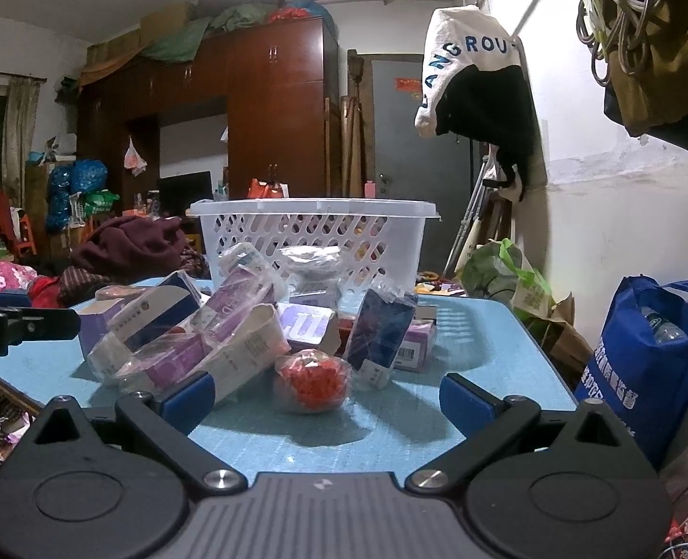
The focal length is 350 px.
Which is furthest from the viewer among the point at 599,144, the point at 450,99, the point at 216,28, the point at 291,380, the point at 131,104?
the point at 131,104

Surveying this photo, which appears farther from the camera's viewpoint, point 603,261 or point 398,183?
point 398,183

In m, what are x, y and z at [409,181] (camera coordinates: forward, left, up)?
(2.687, -0.519, 0.774)

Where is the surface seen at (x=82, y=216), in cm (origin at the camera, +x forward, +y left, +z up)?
(251.8, 233.2, 59.0)

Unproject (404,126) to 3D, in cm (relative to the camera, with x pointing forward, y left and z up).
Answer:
(258.8, -47.9, 120.6)

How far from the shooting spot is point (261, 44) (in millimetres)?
2287

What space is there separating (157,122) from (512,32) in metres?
3.117

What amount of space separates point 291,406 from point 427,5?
3.529 metres

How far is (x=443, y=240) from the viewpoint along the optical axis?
2.725m

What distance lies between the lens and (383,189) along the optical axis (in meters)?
2.735

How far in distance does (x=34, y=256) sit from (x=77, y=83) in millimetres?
1986

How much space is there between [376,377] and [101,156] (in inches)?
145.46

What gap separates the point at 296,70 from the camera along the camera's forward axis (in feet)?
7.567

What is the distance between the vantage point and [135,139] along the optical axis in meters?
2.796

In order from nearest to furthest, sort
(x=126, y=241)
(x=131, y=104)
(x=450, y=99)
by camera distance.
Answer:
1. (x=126, y=241)
2. (x=450, y=99)
3. (x=131, y=104)

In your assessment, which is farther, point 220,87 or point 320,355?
point 220,87

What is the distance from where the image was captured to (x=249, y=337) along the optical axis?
216 mm

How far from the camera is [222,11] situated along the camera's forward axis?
2.293 meters

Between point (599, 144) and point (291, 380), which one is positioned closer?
point (291, 380)

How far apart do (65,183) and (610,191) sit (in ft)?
12.419

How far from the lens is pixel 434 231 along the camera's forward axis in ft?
8.946

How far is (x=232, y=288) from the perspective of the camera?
0.263 meters

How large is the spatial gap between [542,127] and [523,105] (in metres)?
0.135
